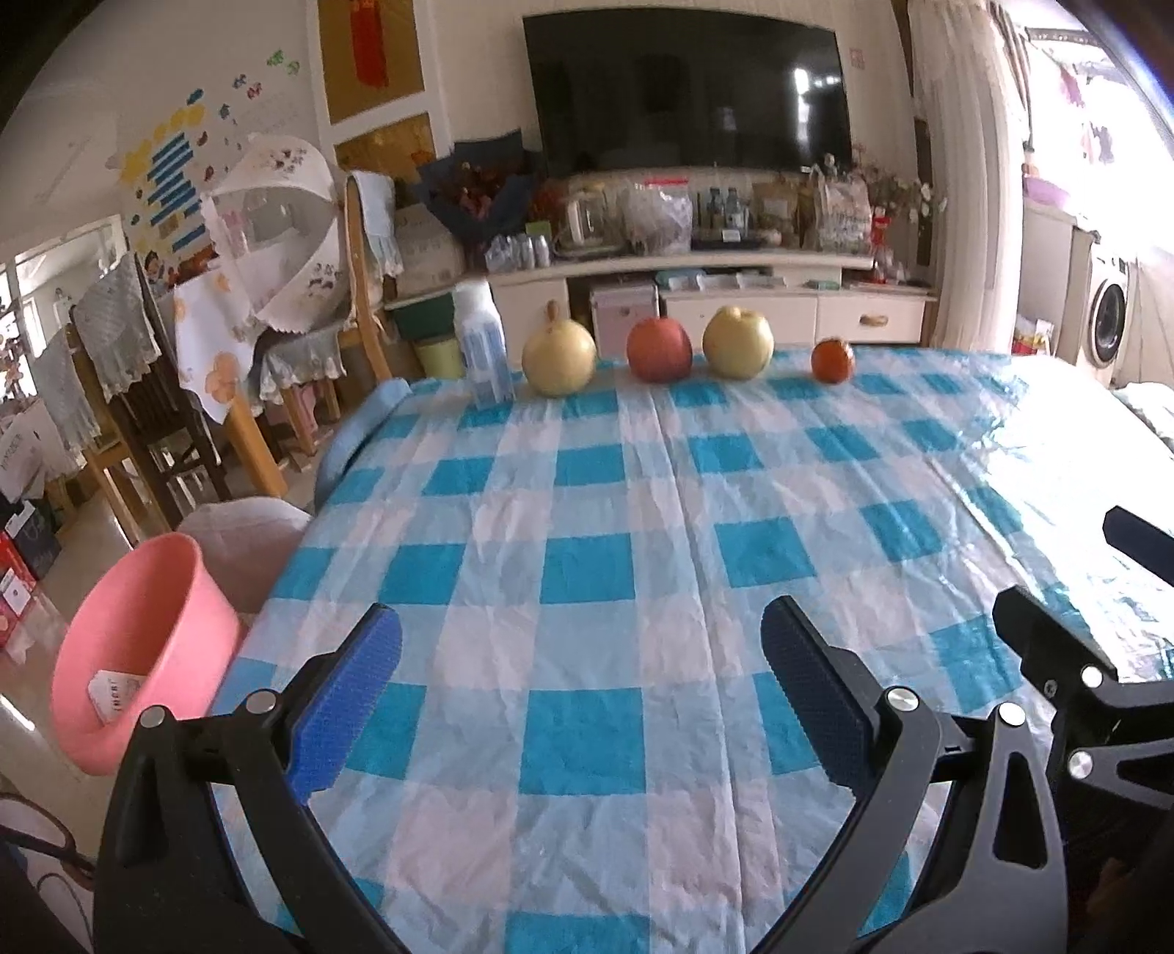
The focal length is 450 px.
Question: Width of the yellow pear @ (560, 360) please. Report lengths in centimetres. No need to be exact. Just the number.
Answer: 8

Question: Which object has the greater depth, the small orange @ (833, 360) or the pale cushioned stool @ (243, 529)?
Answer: small orange

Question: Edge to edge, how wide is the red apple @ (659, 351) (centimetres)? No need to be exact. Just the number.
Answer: 7

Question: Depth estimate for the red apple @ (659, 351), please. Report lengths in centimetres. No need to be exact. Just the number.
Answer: 45

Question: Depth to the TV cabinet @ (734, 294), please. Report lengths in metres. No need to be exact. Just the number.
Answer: 1.33

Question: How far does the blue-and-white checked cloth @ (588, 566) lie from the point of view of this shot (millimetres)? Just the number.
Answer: 273

